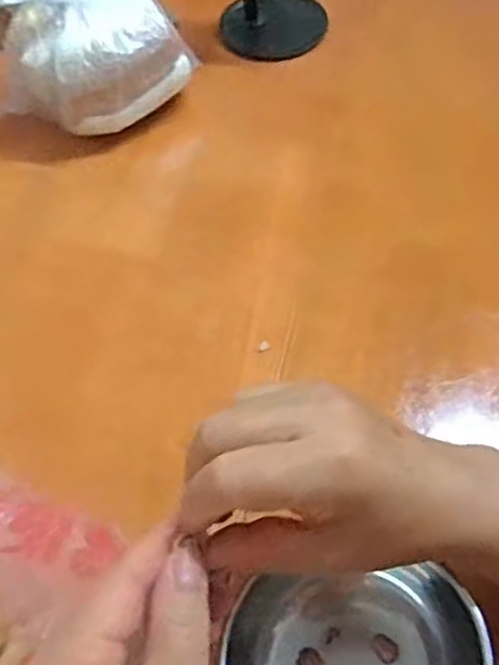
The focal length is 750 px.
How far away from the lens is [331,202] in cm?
54.5

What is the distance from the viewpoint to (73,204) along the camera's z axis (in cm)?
56.4

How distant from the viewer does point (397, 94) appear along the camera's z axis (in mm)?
594

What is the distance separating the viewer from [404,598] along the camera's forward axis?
14.25 inches

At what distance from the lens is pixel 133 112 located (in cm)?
58.1

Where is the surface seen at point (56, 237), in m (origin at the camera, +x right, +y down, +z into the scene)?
(-0.137, -0.070, 0.548)

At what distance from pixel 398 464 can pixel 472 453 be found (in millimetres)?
48

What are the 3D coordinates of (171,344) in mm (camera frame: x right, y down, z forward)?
(-50, 7, 496)

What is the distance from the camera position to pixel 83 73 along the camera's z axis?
0.551 meters

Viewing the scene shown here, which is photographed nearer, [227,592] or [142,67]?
[227,592]

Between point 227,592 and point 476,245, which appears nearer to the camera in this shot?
point 227,592

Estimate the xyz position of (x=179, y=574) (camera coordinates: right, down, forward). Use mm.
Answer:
(-26, 92, 295)

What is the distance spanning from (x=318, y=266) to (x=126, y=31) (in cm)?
22.8

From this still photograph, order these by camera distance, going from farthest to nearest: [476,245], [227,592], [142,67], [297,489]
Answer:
1. [142,67]
2. [476,245]
3. [227,592]
4. [297,489]

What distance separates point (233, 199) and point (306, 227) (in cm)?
6.1

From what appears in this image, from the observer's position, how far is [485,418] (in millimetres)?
449

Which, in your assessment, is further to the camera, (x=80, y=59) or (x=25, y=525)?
(x=80, y=59)

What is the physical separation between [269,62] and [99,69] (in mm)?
167

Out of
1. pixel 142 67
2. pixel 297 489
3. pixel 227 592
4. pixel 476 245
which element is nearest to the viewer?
pixel 297 489

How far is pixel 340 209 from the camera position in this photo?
0.540m

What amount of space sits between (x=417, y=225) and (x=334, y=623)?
0.908 feet

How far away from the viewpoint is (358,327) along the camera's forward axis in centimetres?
48.8

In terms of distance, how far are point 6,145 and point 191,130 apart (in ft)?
0.482
